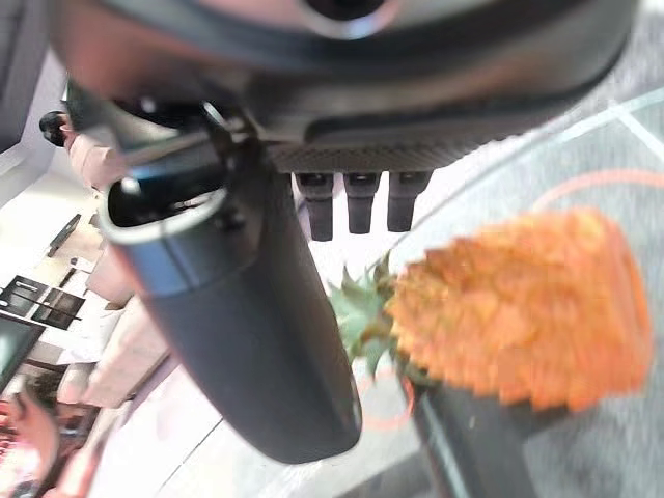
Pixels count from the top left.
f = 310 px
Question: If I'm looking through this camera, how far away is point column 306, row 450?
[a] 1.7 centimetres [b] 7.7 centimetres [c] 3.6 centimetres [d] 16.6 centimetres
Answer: b

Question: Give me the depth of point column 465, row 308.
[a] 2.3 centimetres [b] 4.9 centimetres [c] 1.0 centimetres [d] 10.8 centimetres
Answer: d

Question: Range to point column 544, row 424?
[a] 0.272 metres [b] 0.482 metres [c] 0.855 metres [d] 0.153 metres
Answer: d

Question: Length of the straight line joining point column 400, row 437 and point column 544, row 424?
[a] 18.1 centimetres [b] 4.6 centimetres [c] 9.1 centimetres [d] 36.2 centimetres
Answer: c

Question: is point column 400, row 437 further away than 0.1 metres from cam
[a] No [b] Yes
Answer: b

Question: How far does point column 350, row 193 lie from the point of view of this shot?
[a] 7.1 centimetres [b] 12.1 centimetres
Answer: b

